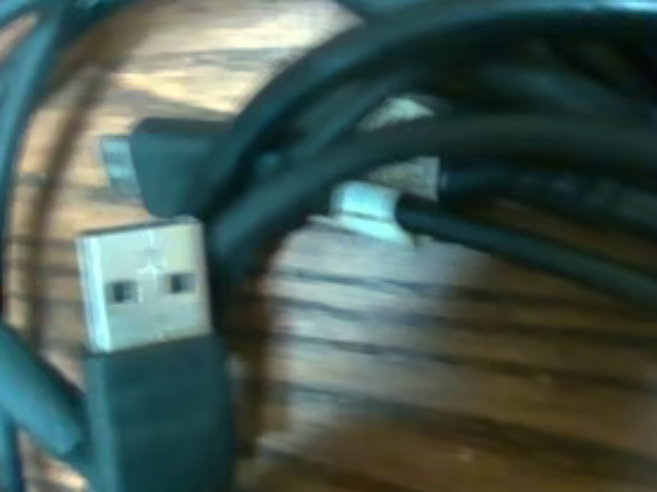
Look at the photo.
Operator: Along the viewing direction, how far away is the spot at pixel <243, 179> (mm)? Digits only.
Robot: 87
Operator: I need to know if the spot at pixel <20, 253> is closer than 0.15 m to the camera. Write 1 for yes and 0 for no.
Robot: 1
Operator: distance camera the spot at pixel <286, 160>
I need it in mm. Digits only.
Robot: 87
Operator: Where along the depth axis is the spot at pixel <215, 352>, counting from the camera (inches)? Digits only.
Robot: 3.2
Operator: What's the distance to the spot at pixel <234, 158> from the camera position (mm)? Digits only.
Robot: 86
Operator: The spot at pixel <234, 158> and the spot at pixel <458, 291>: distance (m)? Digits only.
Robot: 0.030
